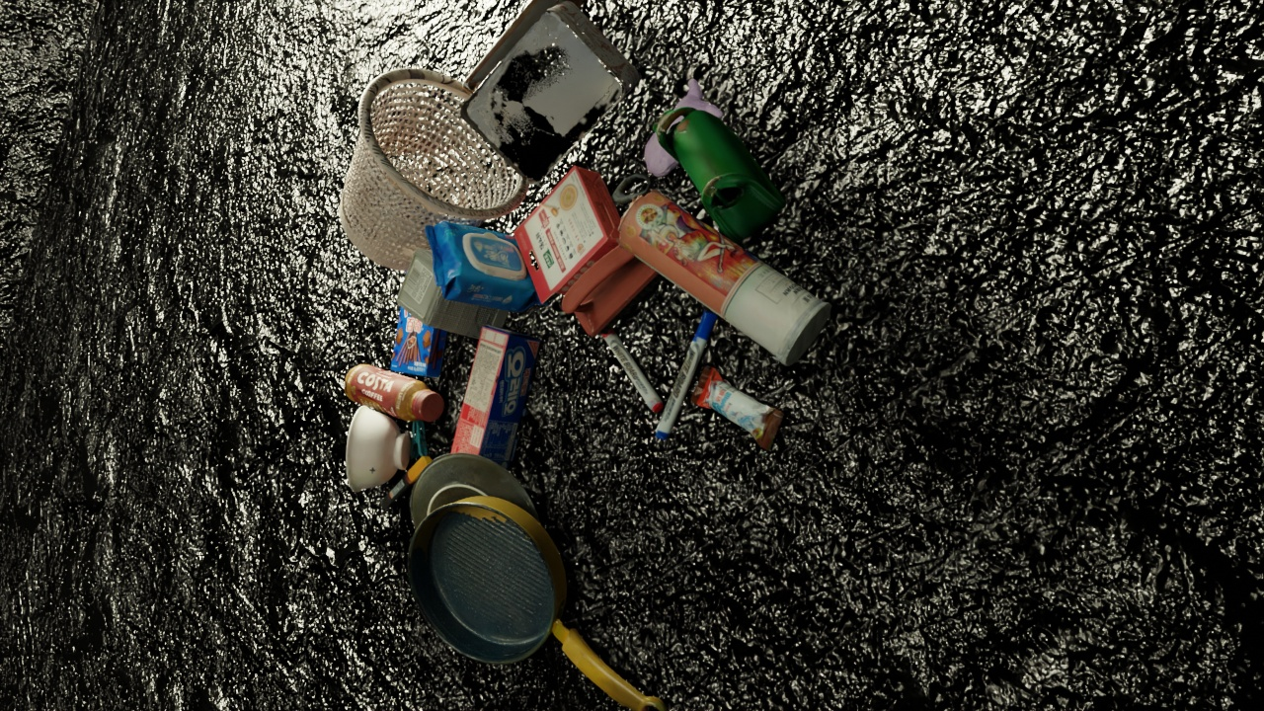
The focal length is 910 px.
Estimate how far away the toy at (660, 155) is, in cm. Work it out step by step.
Opposite edges: (709, 102), (647, 171)
Real size across the view: about 10.3 cm
Size in the image = sqrt((709 - 647)^2 + (171 - 102)^2) = 93 px
Distance = focal length * real size / size in the image = 910 * 10.3 / 93 = 100.8 cm
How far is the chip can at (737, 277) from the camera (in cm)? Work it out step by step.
Opposite edges: (624, 214), (813, 339)
Real size across the view: about 22.2 cm
Size in the image = sqrt((813 - 624)^2 + (339 - 214)^2) = 227 px
Distance = focal length * real size / size in the image = 910 * 22.2 / 227 = 89.0 cm
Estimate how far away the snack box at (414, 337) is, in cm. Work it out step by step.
Opposite edges: (402, 305), (392, 371)
Real size across the view: about 9.2 cm
Size in the image = sqrt((402 - 392)^2 + (371 - 305)^2) = 67 px
Distance = focal length * real size / size in the image = 910 * 9.2 / 67 = 125.0 cm
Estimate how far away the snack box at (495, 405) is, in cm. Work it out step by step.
Opposite edges: (512, 332), (481, 455)
Real size across the view: about 15.7 cm
Size in the image = sqrt((512 - 481)^2 + (455 - 332)^2) = 127 px
Distance = focal length * real size / size in the image = 910 * 15.7 / 127 = 112.5 cm
